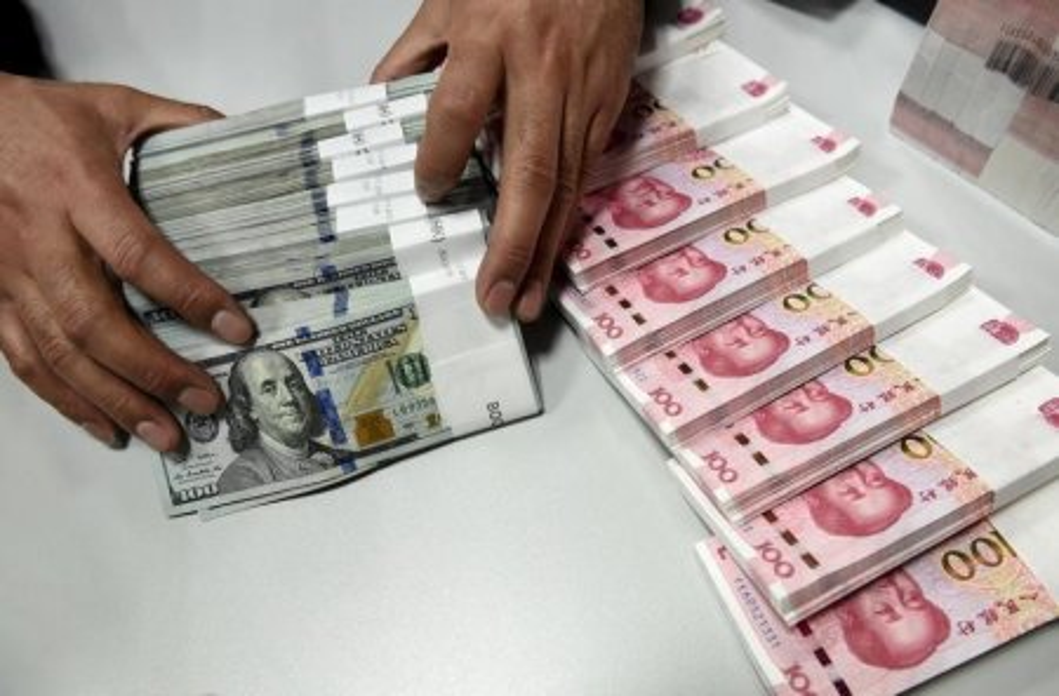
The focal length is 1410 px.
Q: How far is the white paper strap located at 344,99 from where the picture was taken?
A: 62.5 centimeters
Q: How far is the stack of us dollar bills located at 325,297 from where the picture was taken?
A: 60.0 centimeters
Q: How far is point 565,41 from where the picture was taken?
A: 60.2 centimeters
